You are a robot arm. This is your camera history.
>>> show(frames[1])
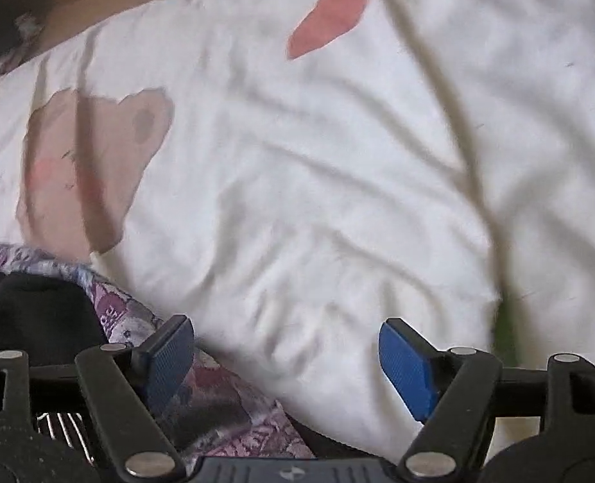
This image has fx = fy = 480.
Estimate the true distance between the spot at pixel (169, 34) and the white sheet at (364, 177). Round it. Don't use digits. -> Twenty-six centimetres.
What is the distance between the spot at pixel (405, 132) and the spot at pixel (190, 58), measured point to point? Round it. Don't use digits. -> Twenty-one centimetres.
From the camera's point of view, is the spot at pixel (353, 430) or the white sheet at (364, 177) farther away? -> The white sheet at (364, 177).
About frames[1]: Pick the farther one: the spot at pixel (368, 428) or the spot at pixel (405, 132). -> The spot at pixel (405, 132).
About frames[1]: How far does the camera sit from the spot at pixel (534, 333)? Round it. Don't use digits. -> Nineteen centimetres.
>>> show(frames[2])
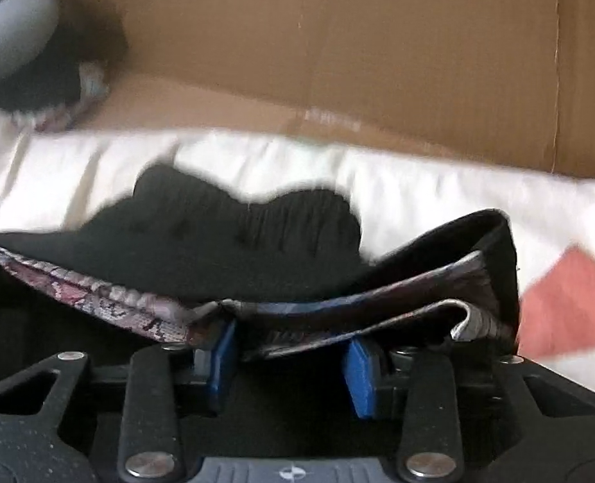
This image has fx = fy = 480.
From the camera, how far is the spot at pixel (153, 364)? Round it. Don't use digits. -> Nine centimetres.
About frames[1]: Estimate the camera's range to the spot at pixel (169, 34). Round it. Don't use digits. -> Forty centimetres.
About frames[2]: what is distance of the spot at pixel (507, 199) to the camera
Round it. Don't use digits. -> Twenty-seven centimetres.
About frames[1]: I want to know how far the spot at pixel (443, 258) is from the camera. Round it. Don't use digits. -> Twenty-two centimetres.
